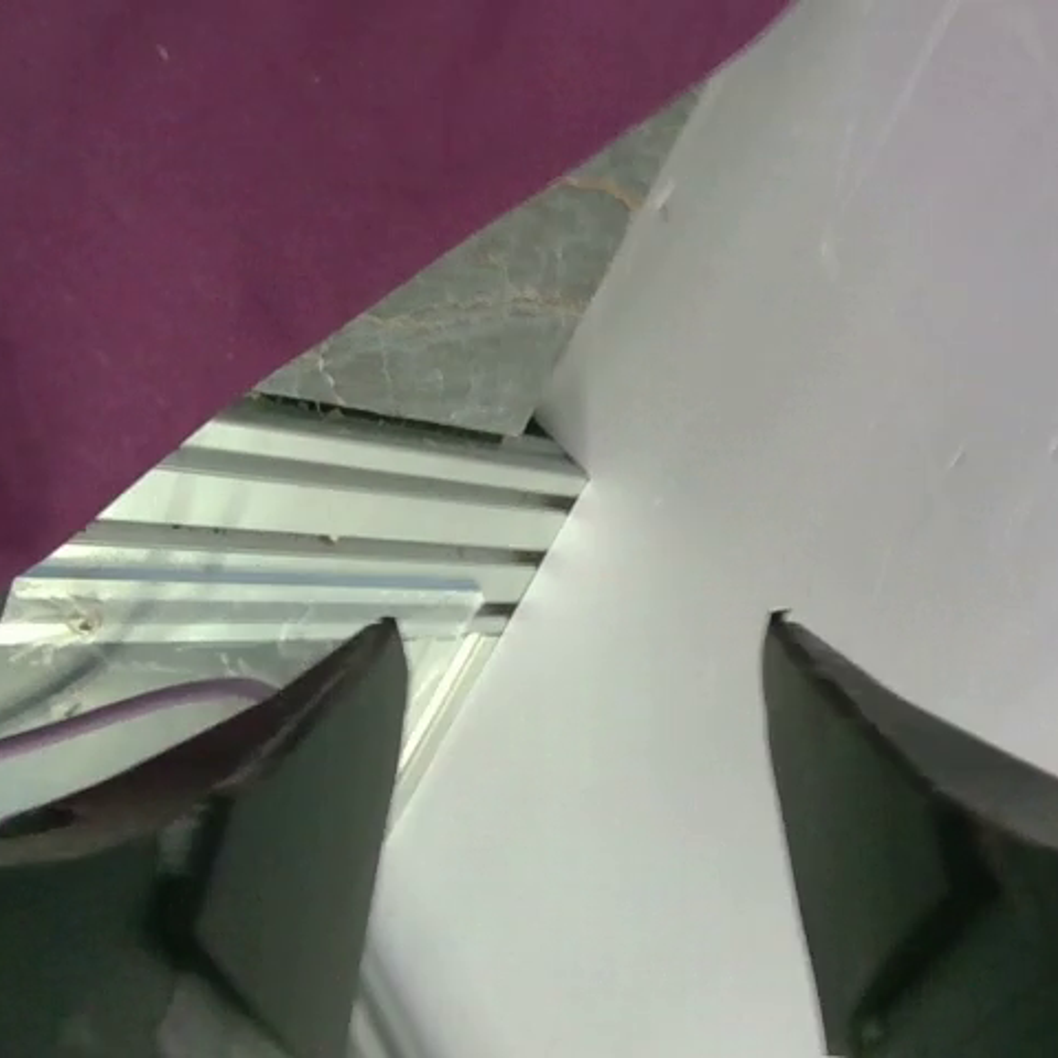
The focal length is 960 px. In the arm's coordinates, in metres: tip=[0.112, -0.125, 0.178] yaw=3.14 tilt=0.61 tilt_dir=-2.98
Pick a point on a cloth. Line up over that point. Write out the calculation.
Cloth: pixel (36, 210)
Going straight down, the gripper lands at: (216, 212)
Offset right in the image ~ -0.040 m
Offset up in the image ~ 0.012 m
Image right, in the arm's axes = (cos(yaw), sin(yaw)) = (cos(3.14), sin(3.14)) = (-1.000, 0.002)
Image up, in the arm's axes = (-sin(yaw), cos(yaw)) = (-0.002, -1.000)
Move = offset right * image right + offset up * image up = -0.040 * (-1.000, 0.002) + 0.012 * (-0.002, -1.000) = (0.040, -0.012) m
New position = tip + move = (0.112, -0.125) + (0.040, -0.012) = (0.152, -0.137) m
Length of the move = sqrt(0.040**2 + (-0.012)**2) = 0.042 m
Lined up to begin with (within 0.02 m)? 0.042 >= 0.02, so no
